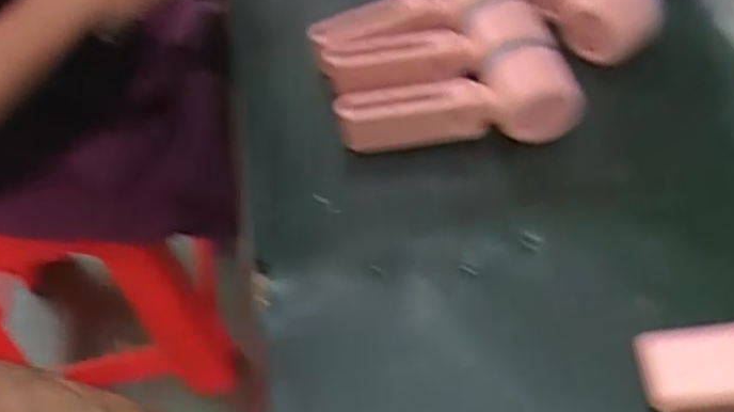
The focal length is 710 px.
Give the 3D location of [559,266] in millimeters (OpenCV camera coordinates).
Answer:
(132, 41, 487)

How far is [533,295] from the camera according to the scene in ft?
1.583

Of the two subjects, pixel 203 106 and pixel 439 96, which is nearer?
pixel 439 96

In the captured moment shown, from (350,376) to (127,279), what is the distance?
501 millimetres

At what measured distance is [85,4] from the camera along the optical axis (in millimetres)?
546

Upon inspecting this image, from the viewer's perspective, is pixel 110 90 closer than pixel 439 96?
No

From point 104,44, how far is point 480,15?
32.2 centimetres

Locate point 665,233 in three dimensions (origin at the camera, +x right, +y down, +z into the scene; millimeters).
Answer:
(202, 18, 481)

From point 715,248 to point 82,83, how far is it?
0.544 metres

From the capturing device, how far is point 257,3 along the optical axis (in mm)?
854

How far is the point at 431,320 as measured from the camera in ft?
1.623

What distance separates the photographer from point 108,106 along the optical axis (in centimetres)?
69.0

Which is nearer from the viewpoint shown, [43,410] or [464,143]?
[43,410]

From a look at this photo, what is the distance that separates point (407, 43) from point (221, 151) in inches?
13.04

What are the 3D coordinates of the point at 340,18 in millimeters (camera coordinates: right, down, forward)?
(-20, -144, 540)

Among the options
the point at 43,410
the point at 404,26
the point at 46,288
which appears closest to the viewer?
the point at 43,410

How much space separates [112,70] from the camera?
64.7 cm

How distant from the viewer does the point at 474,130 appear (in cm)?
50.8

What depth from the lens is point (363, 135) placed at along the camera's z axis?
511mm

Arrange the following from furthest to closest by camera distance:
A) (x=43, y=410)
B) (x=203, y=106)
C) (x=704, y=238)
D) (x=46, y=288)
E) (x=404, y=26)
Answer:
(x=46, y=288)
(x=203, y=106)
(x=404, y=26)
(x=704, y=238)
(x=43, y=410)

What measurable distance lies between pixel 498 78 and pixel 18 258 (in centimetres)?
71.2

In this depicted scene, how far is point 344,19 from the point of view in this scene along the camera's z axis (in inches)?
21.27

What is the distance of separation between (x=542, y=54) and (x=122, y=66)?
38.1 cm
